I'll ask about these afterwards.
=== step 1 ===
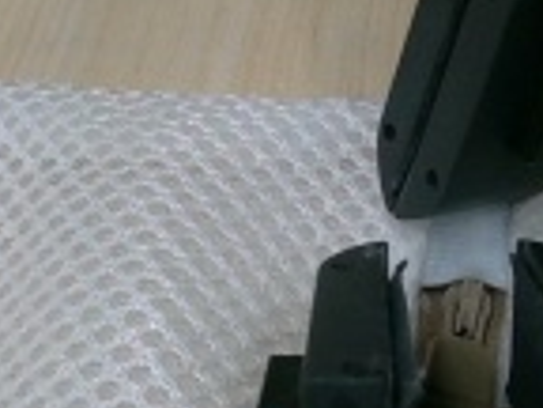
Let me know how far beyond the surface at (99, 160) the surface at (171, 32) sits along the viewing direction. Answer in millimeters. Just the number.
22
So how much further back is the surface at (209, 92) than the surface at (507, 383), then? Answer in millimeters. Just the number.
62
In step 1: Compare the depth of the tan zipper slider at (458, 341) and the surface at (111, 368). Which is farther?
surface at (111, 368)
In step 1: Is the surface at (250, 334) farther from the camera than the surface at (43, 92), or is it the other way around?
surface at (43, 92)
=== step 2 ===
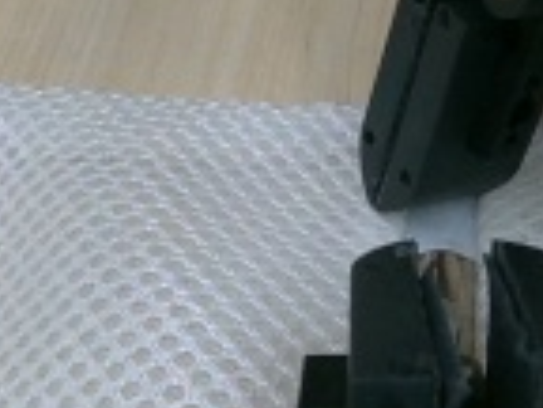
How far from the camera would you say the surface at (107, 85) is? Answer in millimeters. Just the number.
174
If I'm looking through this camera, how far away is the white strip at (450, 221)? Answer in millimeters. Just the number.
139
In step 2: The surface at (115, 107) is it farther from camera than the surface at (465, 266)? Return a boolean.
true
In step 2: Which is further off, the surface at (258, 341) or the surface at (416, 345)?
surface at (258, 341)
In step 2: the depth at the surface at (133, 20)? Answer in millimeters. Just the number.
183
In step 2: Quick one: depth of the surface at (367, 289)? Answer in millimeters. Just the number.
85
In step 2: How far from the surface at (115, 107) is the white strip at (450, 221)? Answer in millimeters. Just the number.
68
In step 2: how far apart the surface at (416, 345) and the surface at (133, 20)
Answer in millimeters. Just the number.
127
